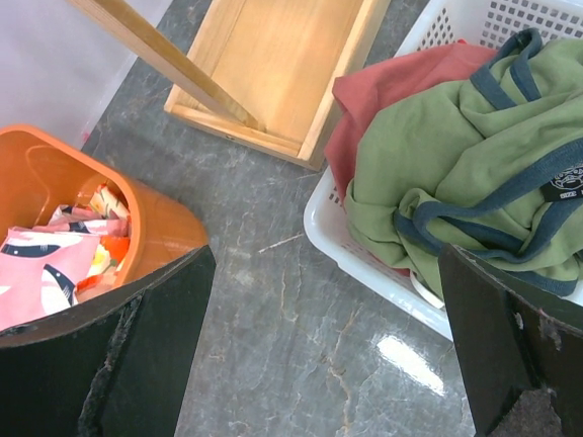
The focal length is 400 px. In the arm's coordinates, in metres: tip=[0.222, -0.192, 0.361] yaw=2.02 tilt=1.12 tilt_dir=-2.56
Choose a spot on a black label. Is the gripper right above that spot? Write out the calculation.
Black label: at (579, 181)
Spot straight below the gripper: (401, 278)
Offset right in the image: about 0.137 m
Offset up in the image: about 0.058 m
Image right, in the arm's axes = (cos(yaw), sin(yaw)) = (cos(2.02), sin(2.02)) = (-0.434, 0.901)
Image up, in the arm's axes = (-sin(yaw), cos(yaw)) = (-0.901, -0.434)
Move = offset right * image right + offset up * image up = 0.137 * (-0.434, 0.901) + 0.058 * (-0.901, -0.434) = (-0.112, 0.098) m
Goal = tip + move = (0.222, -0.192) + (-0.112, 0.098) = (0.110, -0.094) m
Distance to move = sqrt((-0.112)^2 + 0.098^2) = 0.149 m
Lined up (within 0.02 m)? 0.149 >= 0.02, so no
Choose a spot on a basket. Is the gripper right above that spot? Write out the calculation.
Basket: at (482, 4)
Spot straight below the gripper: (401, 278)
Offset right in the image: about 0.103 m
Offset up in the image: about 0.298 m
Image right, in the arm's axes = (cos(yaw), sin(yaw)) = (cos(2.02), sin(2.02)) = (-0.434, 0.901)
Image up, in the arm's axes = (-sin(yaw), cos(yaw)) = (-0.901, -0.434)
Move = offset right * image right + offset up * image up = 0.103 * (-0.434, 0.901) + 0.298 * (-0.901, -0.434) = (-0.313, -0.037) m
Goal = tip + move = (0.222, -0.192) + (-0.313, -0.037) = (-0.091, -0.229) m
Distance to move = sqrt((-0.313)^2 + (-0.037)^2) = 0.315 m
Lined up (within 0.02 m)? 0.315 >= 0.02, so no
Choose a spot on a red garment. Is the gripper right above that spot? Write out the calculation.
Red garment: at (369, 90)
Spot straight below the gripper: (401, 278)
Offset right in the image: about -0.013 m
Offset up in the image: about 0.171 m
Image right, in the arm's axes = (cos(yaw), sin(yaw)) = (cos(2.02), sin(2.02)) = (-0.434, 0.901)
Image up, in the arm's axes = (-sin(yaw), cos(yaw)) = (-0.901, -0.434)
Move = offset right * image right + offset up * image up = -0.013 * (-0.434, 0.901) + 0.171 * (-0.901, -0.434) = (-0.148, -0.086) m
Goal = tip + move = (0.222, -0.192) + (-0.148, -0.086) = (0.074, -0.278) m
Distance to move = sqrt((-0.148)^2 + (-0.086)^2) = 0.171 m
Lined up (within 0.02 m)? 0.171 >= 0.02, so no
